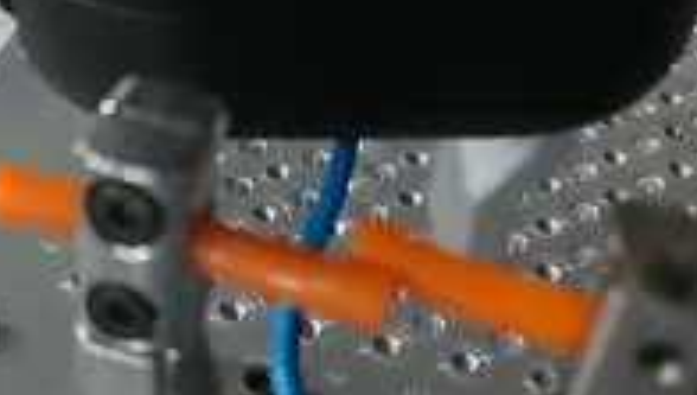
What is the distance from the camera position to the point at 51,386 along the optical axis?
252 millimetres

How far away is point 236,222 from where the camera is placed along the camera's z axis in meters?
0.306

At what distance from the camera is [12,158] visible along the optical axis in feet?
1.028

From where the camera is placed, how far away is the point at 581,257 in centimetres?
31.8

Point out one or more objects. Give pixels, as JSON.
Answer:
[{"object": "cable", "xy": [293, 389]}]

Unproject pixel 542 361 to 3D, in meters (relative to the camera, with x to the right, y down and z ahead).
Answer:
(0.049, 0.042, 0.282)

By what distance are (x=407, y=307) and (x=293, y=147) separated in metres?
0.071

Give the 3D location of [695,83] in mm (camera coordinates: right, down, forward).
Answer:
(121, -40, 396)

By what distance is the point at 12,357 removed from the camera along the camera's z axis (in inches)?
10.11

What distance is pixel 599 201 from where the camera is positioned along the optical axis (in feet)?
1.105

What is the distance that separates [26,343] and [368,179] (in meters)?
0.118

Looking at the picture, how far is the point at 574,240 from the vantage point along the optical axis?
320 mm

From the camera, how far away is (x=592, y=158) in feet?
1.158

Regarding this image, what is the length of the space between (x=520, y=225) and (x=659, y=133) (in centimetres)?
7.5
